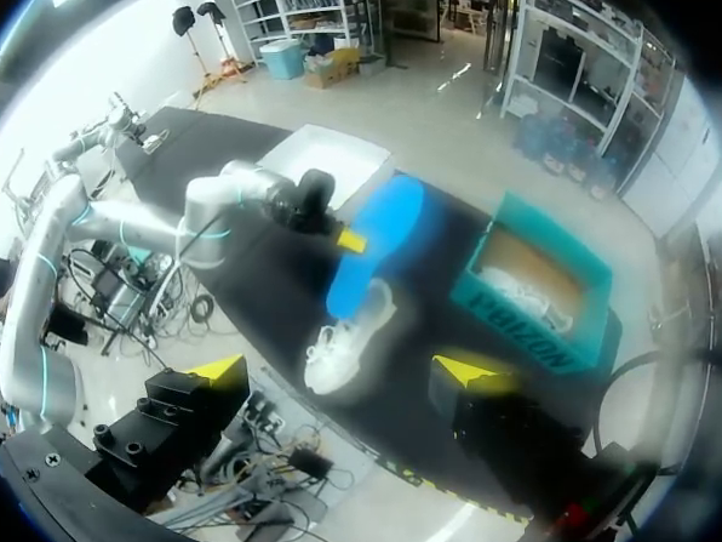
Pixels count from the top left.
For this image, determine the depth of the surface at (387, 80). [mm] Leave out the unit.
2624

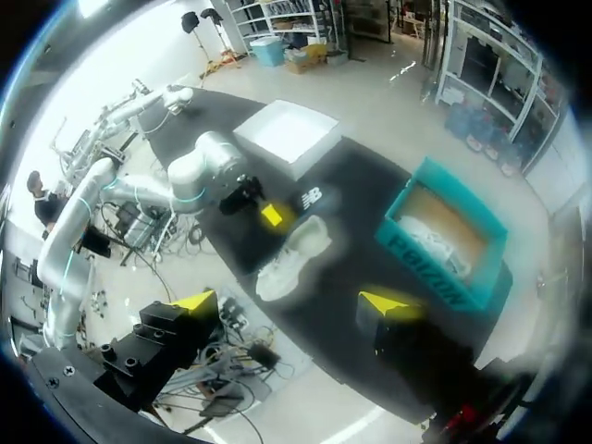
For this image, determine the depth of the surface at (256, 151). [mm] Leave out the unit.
776

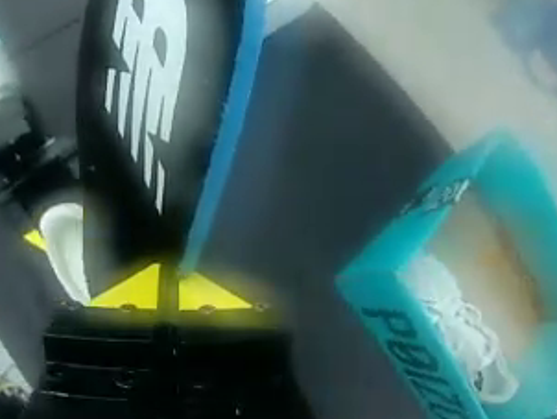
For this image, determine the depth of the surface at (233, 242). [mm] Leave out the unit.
500

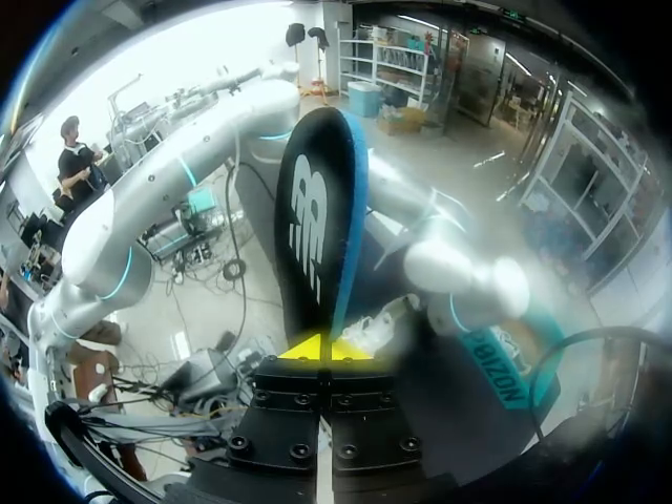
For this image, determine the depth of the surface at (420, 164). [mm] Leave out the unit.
2537

